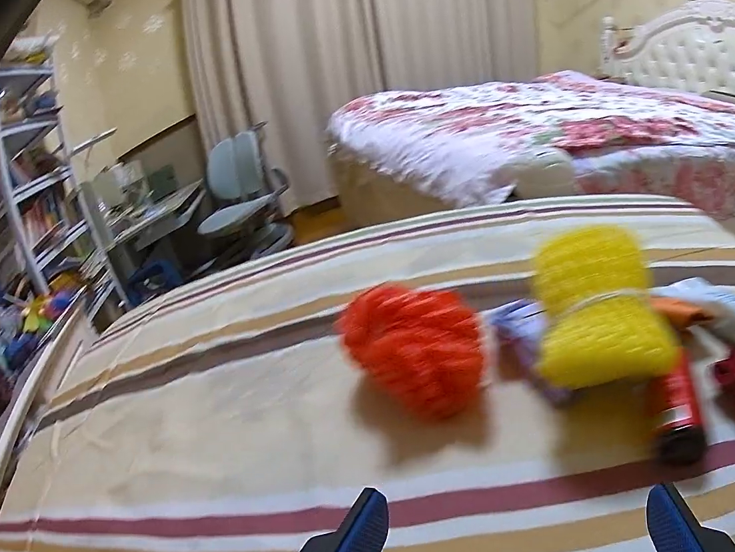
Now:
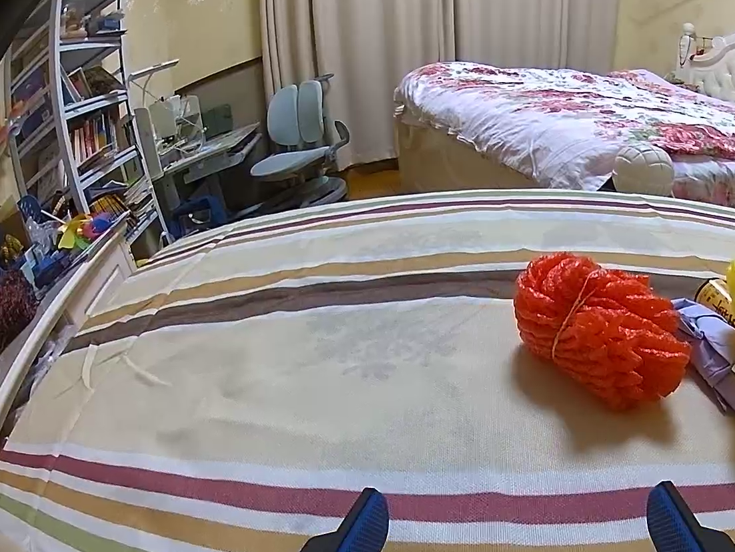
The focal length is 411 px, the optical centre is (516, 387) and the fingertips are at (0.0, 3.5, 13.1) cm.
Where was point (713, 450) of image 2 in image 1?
[533, 448]
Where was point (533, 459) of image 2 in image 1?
[357, 475]
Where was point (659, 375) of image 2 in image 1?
[453, 383]
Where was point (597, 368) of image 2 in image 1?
[397, 387]
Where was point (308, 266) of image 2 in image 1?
[216, 329]
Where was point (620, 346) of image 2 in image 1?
[408, 362]
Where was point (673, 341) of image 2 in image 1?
[464, 348]
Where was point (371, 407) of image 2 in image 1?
[246, 446]
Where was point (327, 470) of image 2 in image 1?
[214, 500]
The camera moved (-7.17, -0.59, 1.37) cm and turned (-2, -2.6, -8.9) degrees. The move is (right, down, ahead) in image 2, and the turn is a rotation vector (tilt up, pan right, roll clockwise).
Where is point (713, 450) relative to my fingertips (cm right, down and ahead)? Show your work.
Same point in image 1: (533, 448)
Lens distortion: too large to triangulate
Depth by eye ≈ 15.6 cm
Right of the camera ≈ 8.2 cm
Down from the camera ≈ 2.6 cm
Offset = (right, down, depth) − fingertips = (8.2, 2.6, 15.6) − (0.0, 3.5, 13.1) = (8.2, -0.9, 2.5) cm
Between the fingers? no
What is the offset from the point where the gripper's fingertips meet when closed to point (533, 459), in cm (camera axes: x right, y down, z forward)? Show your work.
Same point in image 1: (357, 475)
Lens distortion: too large to triangulate
Depth by eye ≈ 15.4 cm
Right of the camera = (x − centre x) × depth / focal length = (533 − 516) × 15.4 / 411 = 0.6 cm
Down from the camera = (y − centre y) × depth / focal length = (459 − 387) × 15.4 / 411 = 2.7 cm
Offset = (right, down, depth) − fingertips = (0.6, 2.7, 15.4) − (0.0, 3.5, 13.1) = (0.6, -0.8, 2.3) cm
Between the fingers? no
